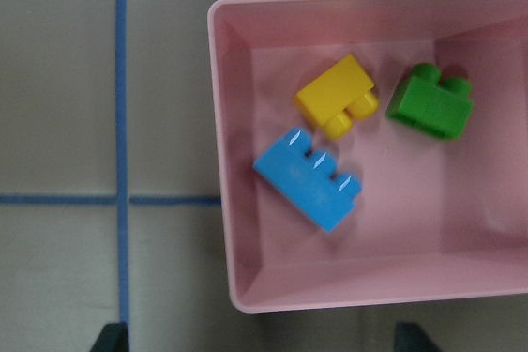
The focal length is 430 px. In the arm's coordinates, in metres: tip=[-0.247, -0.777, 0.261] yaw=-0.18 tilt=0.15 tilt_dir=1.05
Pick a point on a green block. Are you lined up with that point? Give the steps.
Green block: pixel (435, 108)
Going straight down, the gripper lands at: (237, 253)
Error right in the image ≈ 0.187 m
Error up in the image ≈ 0.119 m
Image right, in the arm's axes = (cos(yaw), sin(yaw)) = (cos(-0.18), sin(-0.18)) = (0.984, -0.179)
Image up, in the arm's axes = (-sin(yaw), cos(yaw)) = (0.179, 0.984)
Move = error right · image right + error up · image up = 0.187 · (0.984, -0.179) + 0.119 · (0.179, 0.984) = (0.205, 0.084) m
Goal = tip + move = (-0.247, -0.777) + (0.205, 0.084) = (-0.042, -0.693) m
Length of the move = √(0.205² + 0.084²) = 0.222 m
Lined up (within 0.02 m)? 0.222 ≥ 0.02, so no
